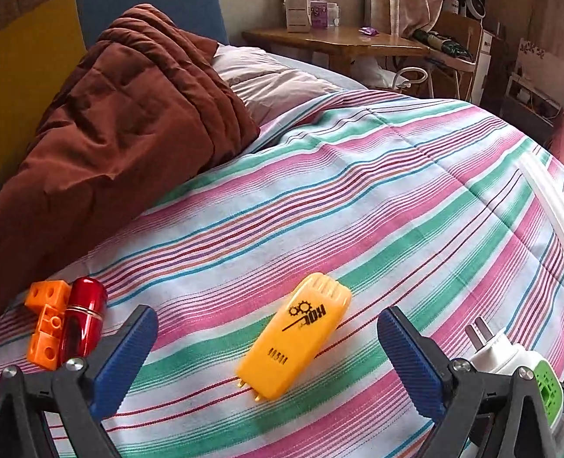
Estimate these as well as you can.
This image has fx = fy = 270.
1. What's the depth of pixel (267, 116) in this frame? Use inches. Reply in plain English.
Pixel (267, 116) has a depth from the camera of 11.8 inches.
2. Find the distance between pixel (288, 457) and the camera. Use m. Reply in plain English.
Measured from the camera, pixel (288, 457) is 0.091 metres away.
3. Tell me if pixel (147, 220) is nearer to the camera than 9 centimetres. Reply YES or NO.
NO.
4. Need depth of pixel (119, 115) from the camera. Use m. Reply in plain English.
The camera is separated from pixel (119, 115) by 0.194 metres.
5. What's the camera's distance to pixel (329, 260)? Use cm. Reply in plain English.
In camera coordinates, pixel (329, 260) has a depth of 16.6 centimetres.
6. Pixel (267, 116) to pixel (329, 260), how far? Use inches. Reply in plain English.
The Euclidean distance from pixel (267, 116) to pixel (329, 260) measures 8.3 inches.
